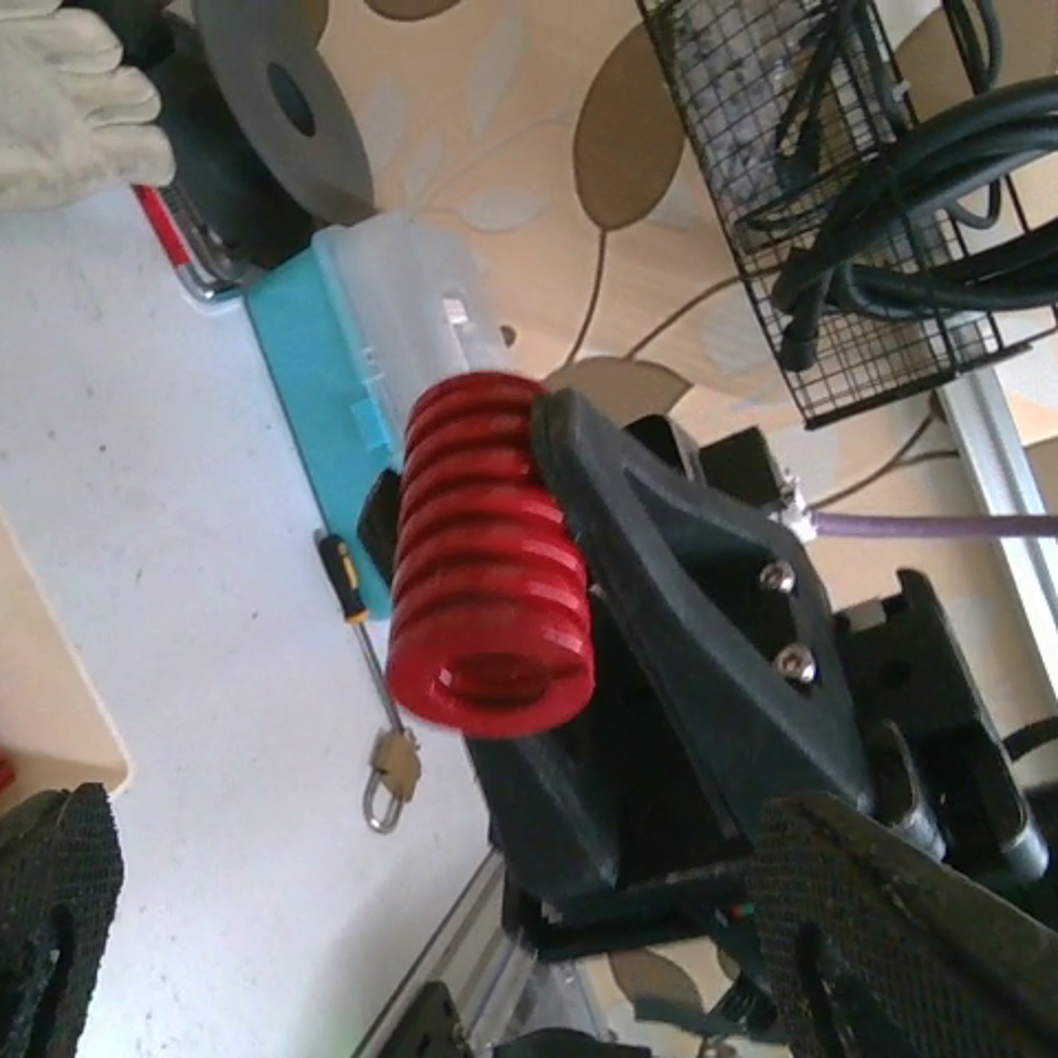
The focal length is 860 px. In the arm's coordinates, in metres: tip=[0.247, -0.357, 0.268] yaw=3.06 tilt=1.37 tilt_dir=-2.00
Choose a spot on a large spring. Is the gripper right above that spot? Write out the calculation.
Large spring: at (492, 618)
Where the gripper would land: left of the image
Gap right in the image ~ -0.002 m
Gap up in the image ~ 0.026 m
Image right, in the arm's axes = (cos(yaw), sin(yaw)) = (cos(3.06), sin(3.06)) = (-0.997, 0.082)
Image up, in the arm's axes = (-sin(yaw), cos(yaw)) = (-0.082, -0.997)
Move = gap right * image right + gap up * image up = -0.002 * (-0.997, 0.082) + 0.026 * (-0.082, -0.997) = (0.000, -0.026) m
Goal = tip + move = (0.247, -0.357) + (0.000, -0.026) = (0.247, -0.383) m
Length of the move = sqrt(0.000**2 + (-0.026)**2) = 0.026 m
Lined up (within 0.02 m)? 0.026 >= 0.02, so no
